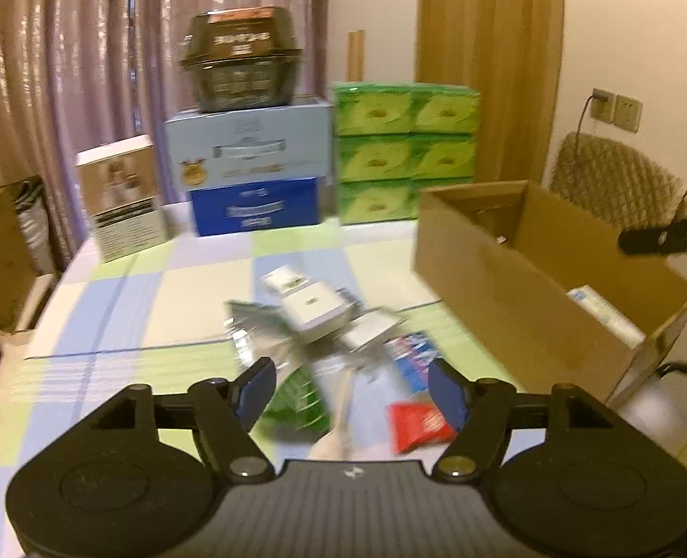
(1) The point at (x=287, y=197) vs the point at (x=255, y=319): is the first one farther from the camera?
Options: Yes | No
Solution: Yes
(2) Tell me the distance between the camera and the point at (x=235, y=427).
Options: 40 millimeters | 75 millimeters | 21 millimeters | 141 millimeters
Solution: 75 millimeters
(3) Check whether the distance from the camera to the point at (x=487, y=191) exceeds 300 millimeters.
Options: Yes | No
Solution: Yes
(4) What's the z-distance of the point at (x=133, y=362) from the camera?
Options: 93 millimeters | 357 millimeters | 47 millimeters | 182 millimeters
Solution: 357 millimeters
(5) Depth estimate for the point at (x=359, y=435), please.
Options: 622 millimeters | 299 millimeters | 431 millimeters | 207 millimeters
Solution: 299 millimeters
(6) Depth of the point at (x=182, y=517) from the viewer?
Options: 11 millimeters | 44 millimeters | 22 millimeters | 6 millimeters
Solution: 44 millimeters
